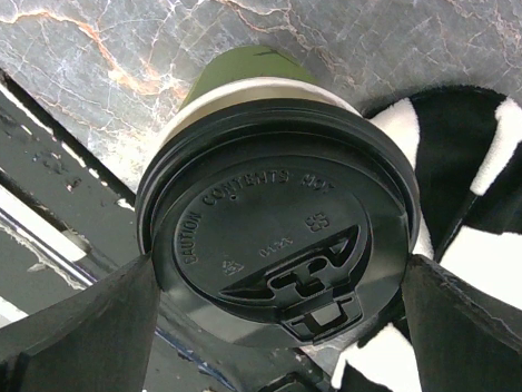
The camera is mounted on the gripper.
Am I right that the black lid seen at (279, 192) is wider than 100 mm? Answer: No
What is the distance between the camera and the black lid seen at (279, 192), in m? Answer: 0.13 m
